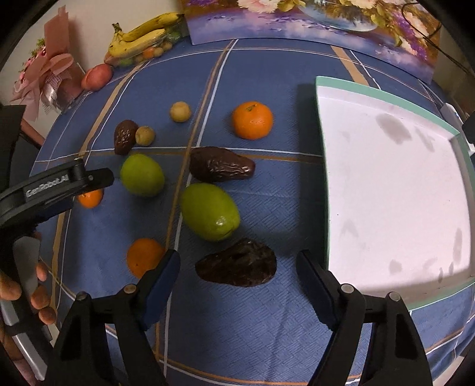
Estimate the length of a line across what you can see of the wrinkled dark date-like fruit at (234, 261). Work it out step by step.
Actual size ~ 2.8 cm
Endpoints: (227, 247), (247, 287)
Apparent size = sqrt((247 - 227)**2 + (287 - 247)**2) = 45 px
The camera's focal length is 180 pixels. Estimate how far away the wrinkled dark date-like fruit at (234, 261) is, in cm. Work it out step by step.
Depth = focal length * actual size / apparent size = 180 * 2.8 / 45 = 11.2 cm
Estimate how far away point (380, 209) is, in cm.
12.8
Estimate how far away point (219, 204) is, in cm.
12.3
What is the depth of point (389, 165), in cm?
13.6
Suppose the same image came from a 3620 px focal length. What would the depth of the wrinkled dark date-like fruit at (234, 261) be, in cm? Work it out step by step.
Depth = focal length * actual size / apparent size = 3620 * 2.8 / 45 = 225.2 cm
